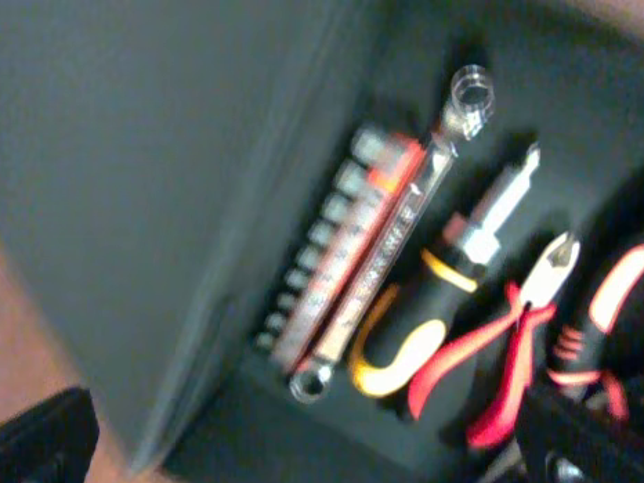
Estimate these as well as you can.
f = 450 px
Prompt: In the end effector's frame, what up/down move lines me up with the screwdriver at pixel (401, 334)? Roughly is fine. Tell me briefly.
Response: Move the gripper 0.04 meters down.

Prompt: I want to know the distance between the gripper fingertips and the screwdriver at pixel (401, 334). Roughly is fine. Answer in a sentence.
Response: The gap from the gripper tips to the screwdriver at pixel (401, 334) is around 0.10 meters.

